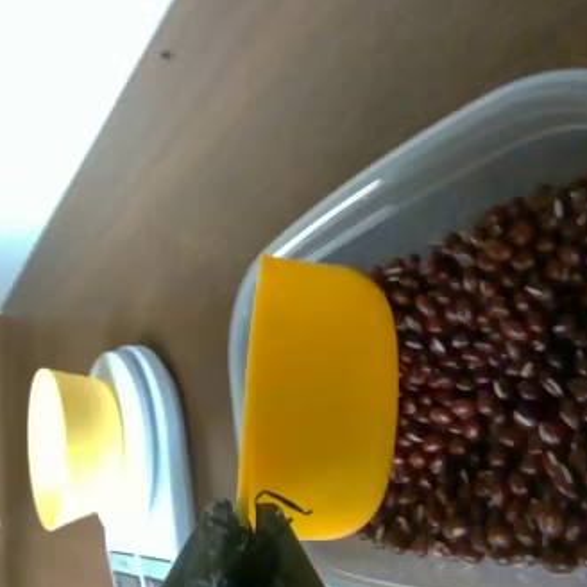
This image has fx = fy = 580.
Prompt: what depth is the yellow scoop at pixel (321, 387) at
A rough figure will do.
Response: 11 cm.

